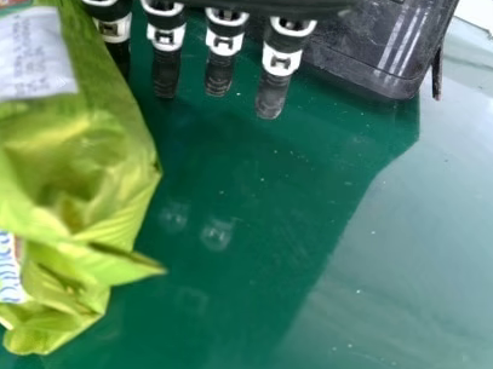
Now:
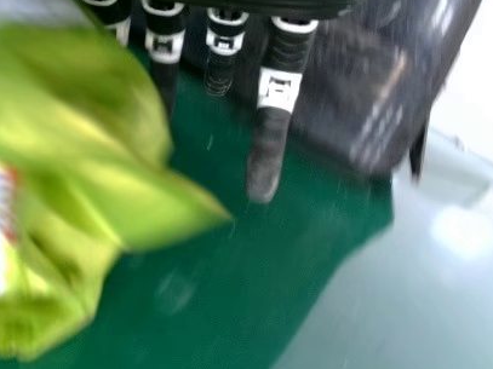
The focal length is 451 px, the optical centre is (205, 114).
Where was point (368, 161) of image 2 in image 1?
[386, 93]
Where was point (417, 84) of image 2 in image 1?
[425, 17]
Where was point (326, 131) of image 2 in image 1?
[347, 68]
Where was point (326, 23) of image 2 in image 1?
out of view
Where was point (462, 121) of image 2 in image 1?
out of view
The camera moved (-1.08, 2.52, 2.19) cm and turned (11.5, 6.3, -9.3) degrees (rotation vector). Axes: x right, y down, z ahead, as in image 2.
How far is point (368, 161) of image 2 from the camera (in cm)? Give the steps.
Same point in image 1: (386, 93)
Lens distortion: too large to triangulate
Depth by eye: about 21.3 cm
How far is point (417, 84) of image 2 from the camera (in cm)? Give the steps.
Same point in image 1: (425, 17)
Lens distortion: too large to triangulate
Depth by eye: about 19.7 cm
